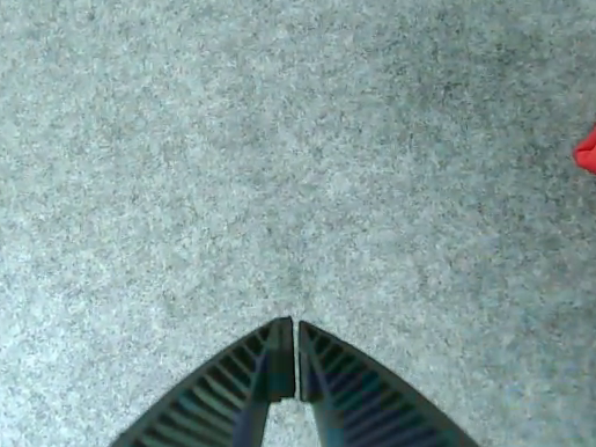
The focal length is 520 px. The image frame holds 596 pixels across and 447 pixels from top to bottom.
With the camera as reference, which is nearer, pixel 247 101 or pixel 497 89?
pixel 497 89

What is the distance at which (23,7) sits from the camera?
0.30 metres

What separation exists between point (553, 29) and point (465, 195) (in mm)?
86

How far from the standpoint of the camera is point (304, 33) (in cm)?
27.0

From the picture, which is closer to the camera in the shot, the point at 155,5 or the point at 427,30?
the point at 427,30

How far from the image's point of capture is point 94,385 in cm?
29.7

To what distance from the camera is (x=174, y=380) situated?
0.29 m

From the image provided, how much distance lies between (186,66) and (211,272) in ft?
0.36

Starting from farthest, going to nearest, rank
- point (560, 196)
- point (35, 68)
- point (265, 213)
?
point (35, 68)
point (265, 213)
point (560, 196)

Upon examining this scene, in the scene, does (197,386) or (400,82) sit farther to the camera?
(400,82)

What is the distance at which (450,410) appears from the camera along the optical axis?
0.26 meters

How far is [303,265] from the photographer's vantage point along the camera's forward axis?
0.888ft

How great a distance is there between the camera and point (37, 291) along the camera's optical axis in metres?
0.30

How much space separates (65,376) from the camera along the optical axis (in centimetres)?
30.1

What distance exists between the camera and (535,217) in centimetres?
24.7

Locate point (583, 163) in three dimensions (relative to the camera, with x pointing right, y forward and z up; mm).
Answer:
(133, 240, 28)

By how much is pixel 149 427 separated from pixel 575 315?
0.719ft

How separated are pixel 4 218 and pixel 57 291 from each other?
0.05 m

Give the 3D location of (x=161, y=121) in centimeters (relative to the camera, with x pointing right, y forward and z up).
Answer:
(-7.3, 28.6, 5.5)

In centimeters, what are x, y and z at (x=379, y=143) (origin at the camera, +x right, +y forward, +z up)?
(4.1, 26.3, 4.0)

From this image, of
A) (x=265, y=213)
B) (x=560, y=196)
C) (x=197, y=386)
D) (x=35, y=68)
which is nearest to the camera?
(x=197, y=386)

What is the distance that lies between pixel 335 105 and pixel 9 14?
19.1 centimetres

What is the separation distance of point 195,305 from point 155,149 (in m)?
0.09
